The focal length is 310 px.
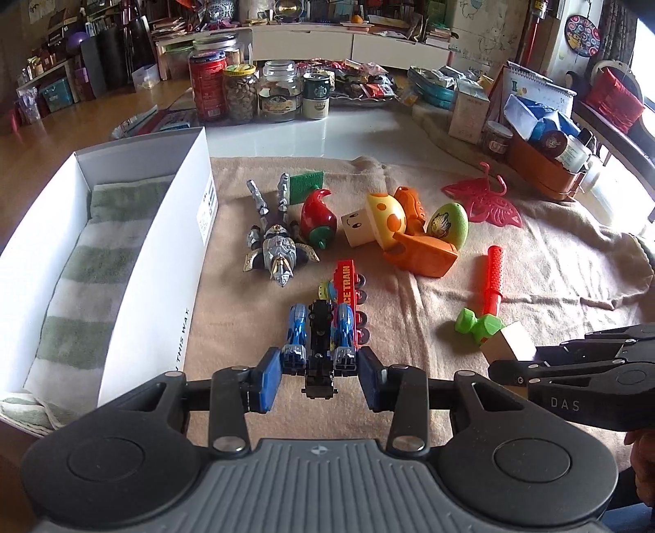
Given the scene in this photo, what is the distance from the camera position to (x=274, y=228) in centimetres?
33.4

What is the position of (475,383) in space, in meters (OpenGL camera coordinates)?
(0.050, -0.032, -0.086)

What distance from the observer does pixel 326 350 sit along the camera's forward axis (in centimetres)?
14.9

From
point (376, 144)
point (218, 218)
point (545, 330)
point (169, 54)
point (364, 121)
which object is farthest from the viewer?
point (169, 54)

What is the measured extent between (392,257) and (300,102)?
1.386 ft

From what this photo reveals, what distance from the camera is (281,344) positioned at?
10.68 inches

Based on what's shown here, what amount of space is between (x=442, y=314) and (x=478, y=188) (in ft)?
0.831

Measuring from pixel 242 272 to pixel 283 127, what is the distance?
36.9 cm

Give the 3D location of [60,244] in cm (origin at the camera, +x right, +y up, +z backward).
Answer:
(-33.0, 5.2, -27.9)

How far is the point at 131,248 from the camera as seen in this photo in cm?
30.8

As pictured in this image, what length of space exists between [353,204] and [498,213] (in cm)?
23.0

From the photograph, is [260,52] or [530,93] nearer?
[530,93]

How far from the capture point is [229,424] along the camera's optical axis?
0.068 m

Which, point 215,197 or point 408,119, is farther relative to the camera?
point 408,119

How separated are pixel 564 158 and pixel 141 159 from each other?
66.2cm

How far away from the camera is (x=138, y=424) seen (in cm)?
6.0

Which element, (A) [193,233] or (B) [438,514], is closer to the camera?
(B) [438,514]

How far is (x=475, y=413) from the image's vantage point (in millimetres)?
68

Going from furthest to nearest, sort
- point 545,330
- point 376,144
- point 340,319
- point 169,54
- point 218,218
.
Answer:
point 169,54, point 376,144, point 218,218, point 545,330, point 340,319

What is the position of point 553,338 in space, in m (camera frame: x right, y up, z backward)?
(0.276, -0.063, -0.281)

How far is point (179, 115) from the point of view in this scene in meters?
0.556

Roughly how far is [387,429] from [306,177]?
297 mm

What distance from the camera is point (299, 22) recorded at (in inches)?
60.68
